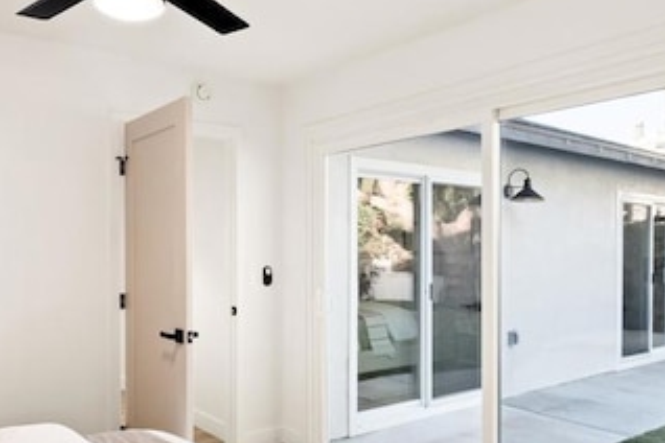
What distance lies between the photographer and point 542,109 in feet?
9.67

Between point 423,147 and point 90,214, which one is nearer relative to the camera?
point 90,214

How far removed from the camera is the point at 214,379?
14.3ft

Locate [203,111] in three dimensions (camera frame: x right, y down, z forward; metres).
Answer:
(-0.87, -0.72, 3.84)

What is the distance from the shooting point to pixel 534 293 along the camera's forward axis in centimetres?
324

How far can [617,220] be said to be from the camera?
2.96 metres

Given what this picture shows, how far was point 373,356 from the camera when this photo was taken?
4309 mm

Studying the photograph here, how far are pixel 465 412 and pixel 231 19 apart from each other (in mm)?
3142

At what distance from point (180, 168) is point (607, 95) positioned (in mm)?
1959

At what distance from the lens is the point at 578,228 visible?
3148 millimetres

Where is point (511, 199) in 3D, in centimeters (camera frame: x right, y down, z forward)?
(88, -10, 316)

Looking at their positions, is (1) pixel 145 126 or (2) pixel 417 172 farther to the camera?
(2) pixel 417 172

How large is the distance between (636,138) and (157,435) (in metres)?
2.41

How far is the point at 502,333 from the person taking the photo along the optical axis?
122 inches

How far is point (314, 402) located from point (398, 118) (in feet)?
6.37

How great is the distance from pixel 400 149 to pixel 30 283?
2.44 m

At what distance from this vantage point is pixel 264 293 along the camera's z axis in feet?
13.6

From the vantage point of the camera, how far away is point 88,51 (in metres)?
3.32

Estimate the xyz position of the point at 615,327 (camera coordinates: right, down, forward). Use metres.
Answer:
(1.33, 0.52, 3.00)

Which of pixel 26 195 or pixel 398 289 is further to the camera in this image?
pixel 398 289

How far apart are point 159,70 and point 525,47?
2091 mm
